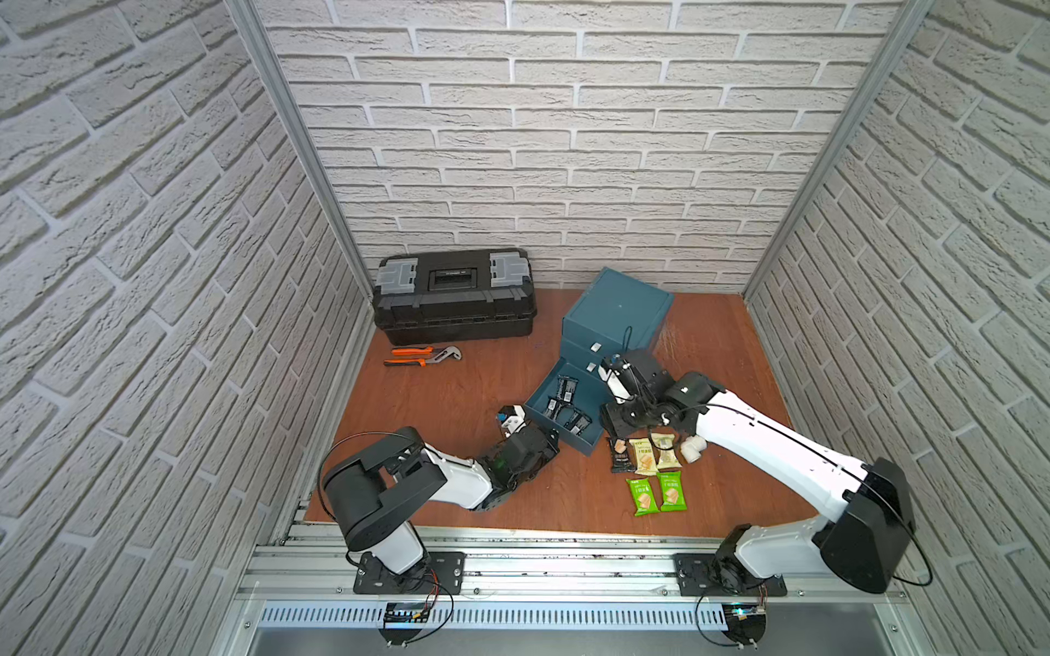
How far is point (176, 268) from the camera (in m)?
0.589
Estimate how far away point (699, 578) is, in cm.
75.1
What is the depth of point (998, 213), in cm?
57.6
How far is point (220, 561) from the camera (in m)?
0.694
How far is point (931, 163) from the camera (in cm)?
68.2
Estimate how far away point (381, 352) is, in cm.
108.2
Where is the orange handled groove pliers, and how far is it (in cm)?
(429, 354), 107.5 cm
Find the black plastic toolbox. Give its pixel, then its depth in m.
(445, 296), 0.987 m
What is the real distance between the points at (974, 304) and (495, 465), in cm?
81.0
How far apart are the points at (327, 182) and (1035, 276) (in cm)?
129.7
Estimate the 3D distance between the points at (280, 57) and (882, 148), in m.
1.206
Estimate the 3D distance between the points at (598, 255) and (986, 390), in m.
0.820
